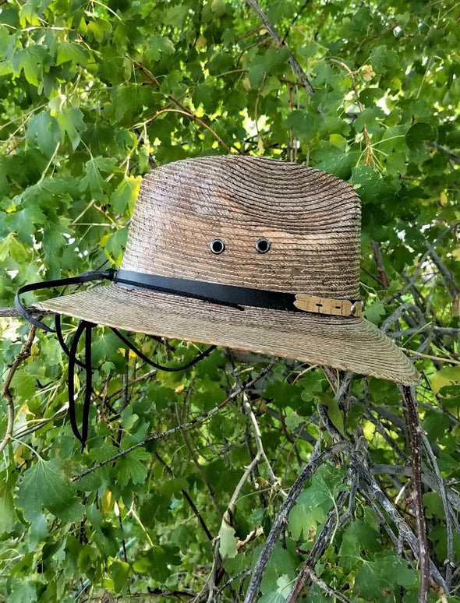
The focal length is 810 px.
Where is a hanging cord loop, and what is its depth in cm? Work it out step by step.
Pixel: (89, 381)
Opposite edges: (83, 320), (83, 449)
Size in pixels = 449 - 320 = 129 px
Real size ≈ 11.4 cm
Depth = focal length × real size / size in pixels = 810 × 11.4 / 129 = 71.6 cm
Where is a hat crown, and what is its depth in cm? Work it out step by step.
Pixel: (248, 219)
Opposite edges: (133, 214), (358, 238)
Size in pixels = √((358 - 133)² + (238 - 214)²) = 226 px
Real size ≈ 19.0 cm
Depth = focal length × real size / size in pixels = 810 × 19.0 / 226 = 68.1 cm
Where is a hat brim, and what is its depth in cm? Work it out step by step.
Pixel: (244, 328)
Opposite edges: (38, 303), (412, 365)
Size in pixels = √((412 - 38)² + (365 - 303)²) = 379 px
Real size ≈ 29.5 cm
Depth = focal length × real size / size in pixels = 810 × 29.5 / 379 = 63.0 cm
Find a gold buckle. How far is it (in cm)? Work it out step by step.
Pixel: (328, 305)
Opposite edges: (294, 301), (362, 309)
Size in pixels = √((362 - 294)² + (309 - 301)²) = 68 px
Real size ≈ 5.7 cm
Depth = focal length × real size / size in pixels = 810 × 5.7 / 68 = 67.9 cm
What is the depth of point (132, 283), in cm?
68.5
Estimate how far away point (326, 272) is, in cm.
68.5
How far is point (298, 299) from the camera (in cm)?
67.1
